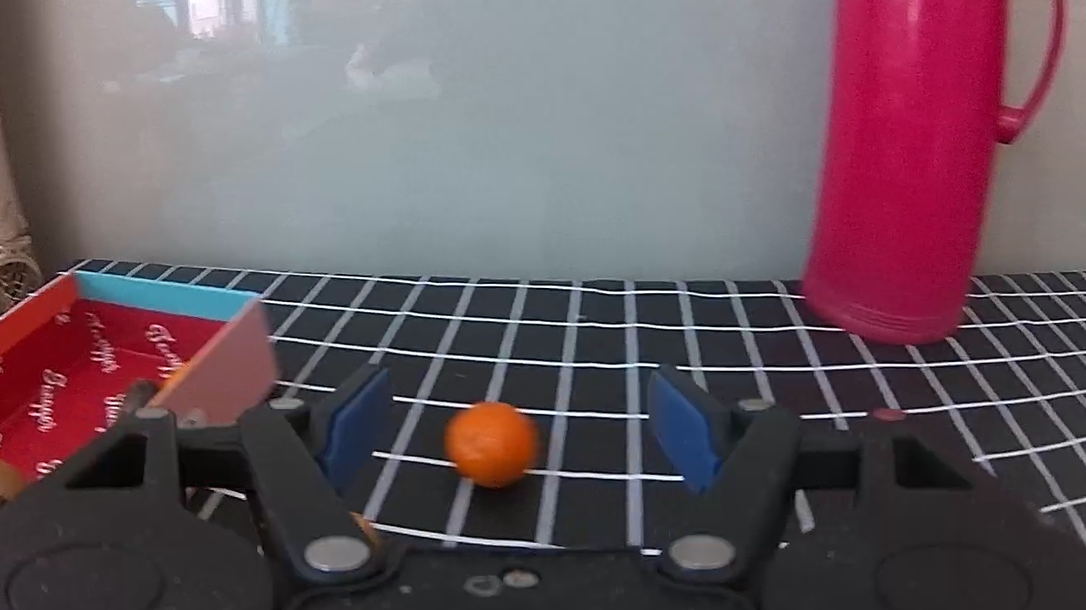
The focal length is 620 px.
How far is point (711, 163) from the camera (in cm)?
46.2
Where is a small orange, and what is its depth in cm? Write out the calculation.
Position in the image: (491, 444)
Edges: (460, 412), (525, 476)
Span in the image = sqrt((525 - 460)**2 + (476 - 412)**2) = 91 px
Actual span ~ 4.1 cm
Distance = focal length * actual span / span in the image = 620 * 4.1 / 91 = 27.9 cm
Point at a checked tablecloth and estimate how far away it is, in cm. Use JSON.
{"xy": [703, 330], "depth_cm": 39.6}
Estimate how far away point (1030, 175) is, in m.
0.422
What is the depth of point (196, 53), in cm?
47.9
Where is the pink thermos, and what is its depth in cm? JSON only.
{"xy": [919, 65], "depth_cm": 31.4}
